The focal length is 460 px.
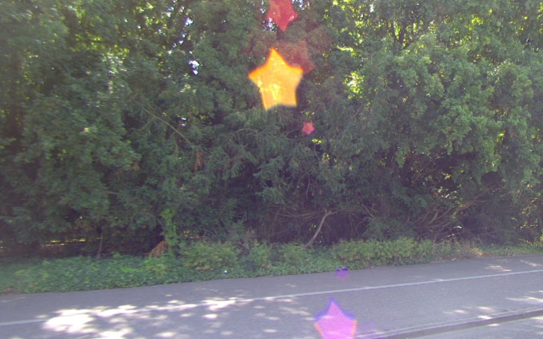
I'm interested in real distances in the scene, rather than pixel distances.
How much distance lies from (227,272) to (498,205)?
36.1 ft

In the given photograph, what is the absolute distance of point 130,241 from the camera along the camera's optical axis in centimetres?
1072

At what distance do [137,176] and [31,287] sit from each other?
323 cm

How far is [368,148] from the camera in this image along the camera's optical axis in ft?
35.7

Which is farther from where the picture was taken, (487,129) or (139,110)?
(487,129)

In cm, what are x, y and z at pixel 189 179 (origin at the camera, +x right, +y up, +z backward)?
(-204, -26, -1193)

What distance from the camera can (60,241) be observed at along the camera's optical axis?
11808 mm

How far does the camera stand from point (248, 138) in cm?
1129

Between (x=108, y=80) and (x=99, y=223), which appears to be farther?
(x=99, y=223)

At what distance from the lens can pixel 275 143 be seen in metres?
11.0

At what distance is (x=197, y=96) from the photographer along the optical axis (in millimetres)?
10863

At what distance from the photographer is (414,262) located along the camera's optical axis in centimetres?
1121

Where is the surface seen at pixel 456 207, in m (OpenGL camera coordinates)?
(5.81, -1.15, -13.92)

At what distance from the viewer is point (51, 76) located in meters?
11.3

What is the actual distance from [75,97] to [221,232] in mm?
3985

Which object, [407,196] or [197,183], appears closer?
[197,183]

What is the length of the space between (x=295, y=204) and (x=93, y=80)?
6.45 m

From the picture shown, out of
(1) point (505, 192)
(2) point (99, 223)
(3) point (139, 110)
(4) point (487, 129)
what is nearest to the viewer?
(3) point (139, 110)

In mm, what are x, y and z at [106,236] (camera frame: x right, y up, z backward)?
(-3683, -1474, -10832)

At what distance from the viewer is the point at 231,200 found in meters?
11.3

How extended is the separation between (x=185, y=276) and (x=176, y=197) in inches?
69.1

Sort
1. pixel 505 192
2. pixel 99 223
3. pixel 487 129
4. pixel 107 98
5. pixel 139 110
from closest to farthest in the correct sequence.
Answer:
1. pixel 107 98
2. pixel 139 110
3. pixel 99 223
4. pixel 487 129
5. pixel 505 192

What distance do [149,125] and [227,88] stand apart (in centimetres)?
218
